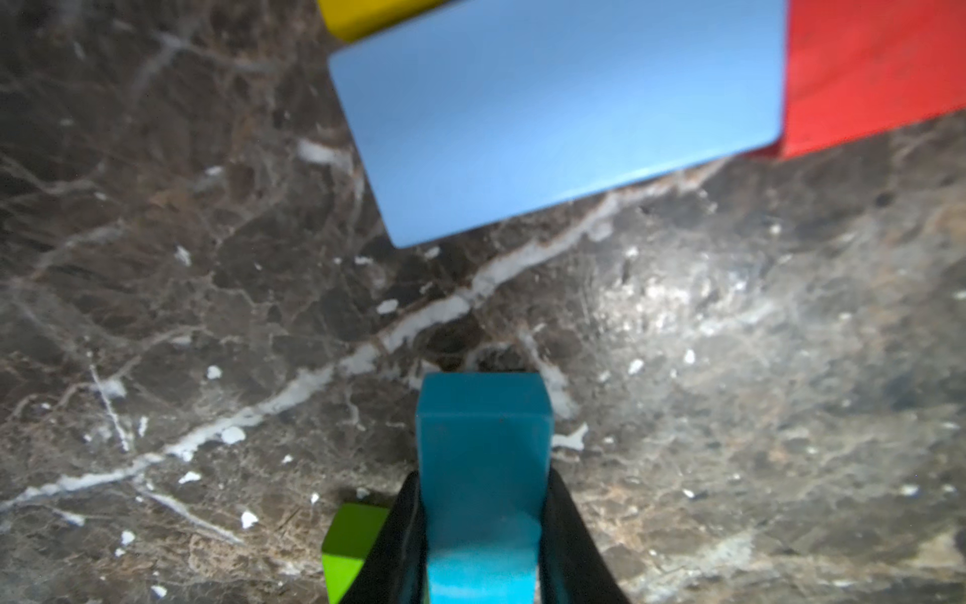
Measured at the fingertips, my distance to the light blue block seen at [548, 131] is 9 centimeters.
